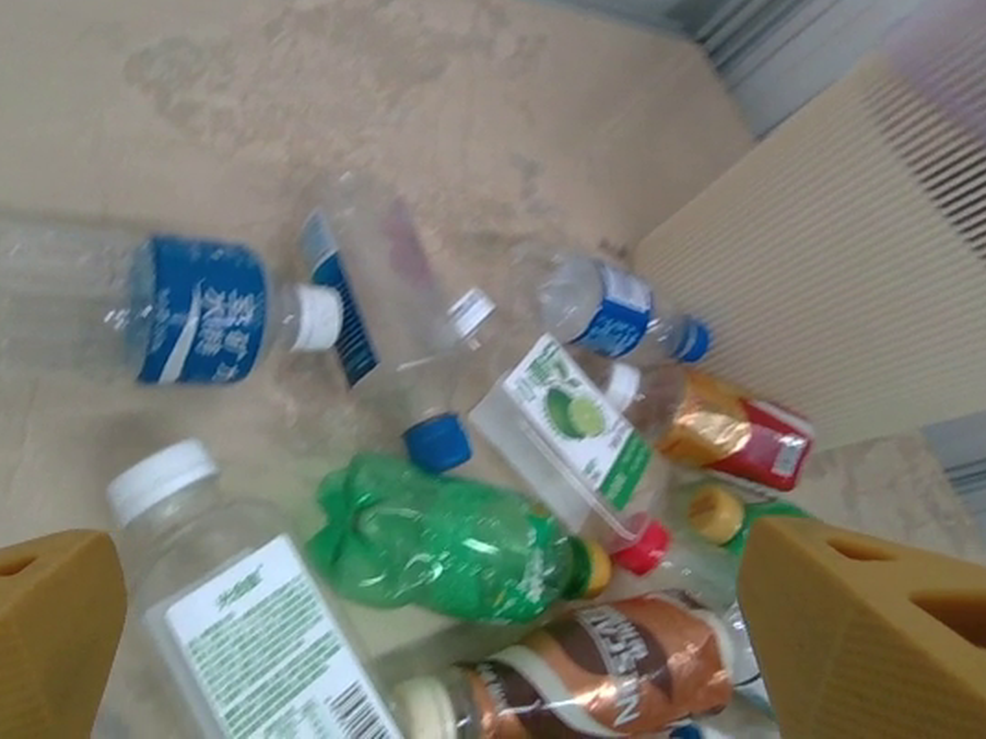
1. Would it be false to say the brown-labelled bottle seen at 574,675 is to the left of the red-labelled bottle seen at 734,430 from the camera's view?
no
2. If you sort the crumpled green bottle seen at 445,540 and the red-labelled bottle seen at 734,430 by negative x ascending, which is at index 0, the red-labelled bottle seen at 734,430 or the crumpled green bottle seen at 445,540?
the red-labelled bottle
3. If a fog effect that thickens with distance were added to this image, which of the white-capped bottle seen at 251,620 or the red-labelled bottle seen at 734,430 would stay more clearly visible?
the white-capped bottle
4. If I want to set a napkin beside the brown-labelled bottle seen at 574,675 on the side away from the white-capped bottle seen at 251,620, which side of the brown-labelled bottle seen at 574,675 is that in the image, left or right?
right
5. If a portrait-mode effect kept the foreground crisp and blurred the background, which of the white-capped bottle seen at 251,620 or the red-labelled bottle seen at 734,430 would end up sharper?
the white-capped bottle
